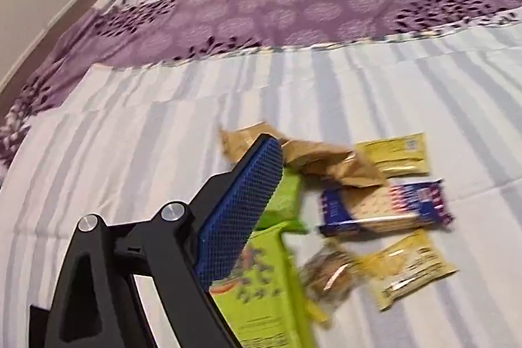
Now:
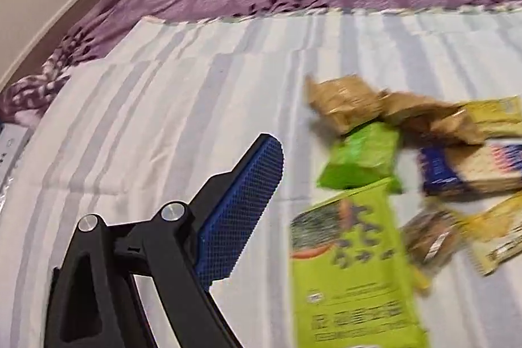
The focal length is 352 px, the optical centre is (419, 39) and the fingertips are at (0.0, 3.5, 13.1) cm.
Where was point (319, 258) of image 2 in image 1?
[227, 293]
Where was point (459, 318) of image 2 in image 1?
out of view
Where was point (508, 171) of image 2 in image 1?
[403, 212]
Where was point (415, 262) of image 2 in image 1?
[313, 298]
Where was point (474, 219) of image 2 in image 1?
[369, 258]
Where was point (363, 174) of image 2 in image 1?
[269, 217]
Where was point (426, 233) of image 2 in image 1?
[321, 271]
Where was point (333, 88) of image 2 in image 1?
[239, 138]
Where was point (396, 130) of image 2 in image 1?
[297, 175]
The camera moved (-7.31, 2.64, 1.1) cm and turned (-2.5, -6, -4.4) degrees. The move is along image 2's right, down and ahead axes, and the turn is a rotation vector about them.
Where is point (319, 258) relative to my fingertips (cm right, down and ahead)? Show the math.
In image 1: (227, 293)
Lens distortion: too large to triangulate
Depth by eye ≈ 19.8 cm
Right of the camera ≈ -6.9 cm
Down from the camera ≈ 14.9 cm
Offset = (right, down, depth) - fingertips = (-6.9, 14.9, 19.8) - (0.0, 3.5, 13.1) = (-6.9, 11.4, 6.7) cm
Would the fingertips close on that exact spot? no
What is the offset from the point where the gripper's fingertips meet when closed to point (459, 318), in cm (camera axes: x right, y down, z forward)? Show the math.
In image 1: out of view, so can't triangulate
Depth by eye ≈ 19.0 cm
Right of the camera ≈ 2.8 cm
Down from the camera ≈ 19.8 cm
Offset = (right, down, depth) - fingertips = (2.8, 19.8, 19.0) - (0.0, 3.5, 13.1) = (2.8, 16.3, 5.9) cm
Would the fingertips close on that exact spot? no
